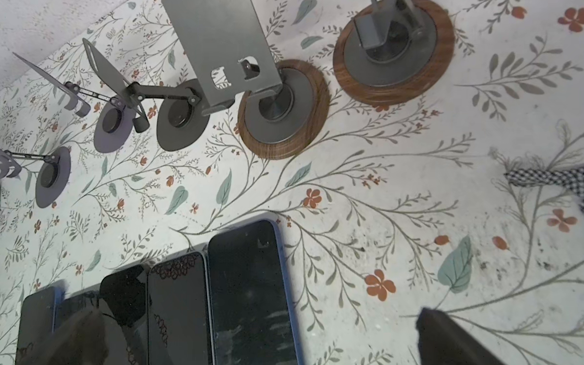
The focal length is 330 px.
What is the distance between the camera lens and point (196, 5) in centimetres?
21.9

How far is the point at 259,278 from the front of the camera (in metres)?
0.269

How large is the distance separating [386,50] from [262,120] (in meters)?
0.119

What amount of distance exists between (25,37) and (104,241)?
1.606ft

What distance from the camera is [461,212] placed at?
0.229 metres

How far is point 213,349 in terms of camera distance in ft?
0.899

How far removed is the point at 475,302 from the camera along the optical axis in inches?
8.53

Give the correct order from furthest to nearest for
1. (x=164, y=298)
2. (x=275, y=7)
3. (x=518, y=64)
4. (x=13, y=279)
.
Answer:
(x=13, y=279)
(x=275, y=7)
(x=164, y=298)
(x=518, y=64)

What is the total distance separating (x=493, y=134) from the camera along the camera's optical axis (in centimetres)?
23.1

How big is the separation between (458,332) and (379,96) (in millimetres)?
199

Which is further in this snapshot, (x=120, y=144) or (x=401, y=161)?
(x=120, y=144)

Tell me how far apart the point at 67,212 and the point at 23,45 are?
414mm

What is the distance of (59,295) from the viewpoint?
379 mm

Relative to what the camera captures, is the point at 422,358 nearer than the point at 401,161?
Yes

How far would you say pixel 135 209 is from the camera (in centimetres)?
36.3

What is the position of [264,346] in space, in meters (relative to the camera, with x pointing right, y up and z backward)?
(-0.022, -0.111, -0.257)

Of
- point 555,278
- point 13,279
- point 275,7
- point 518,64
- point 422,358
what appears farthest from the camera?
point 13,279

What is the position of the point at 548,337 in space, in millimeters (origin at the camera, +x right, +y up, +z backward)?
(136, -76, -200)

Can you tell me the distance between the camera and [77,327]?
3.29 inches

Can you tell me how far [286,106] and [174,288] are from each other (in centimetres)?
18.6

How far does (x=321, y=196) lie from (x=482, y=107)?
0.421ft

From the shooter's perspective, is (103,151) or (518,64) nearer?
(518,64)

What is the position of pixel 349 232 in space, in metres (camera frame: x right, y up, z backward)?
(0.041, -0.034, -0.257)
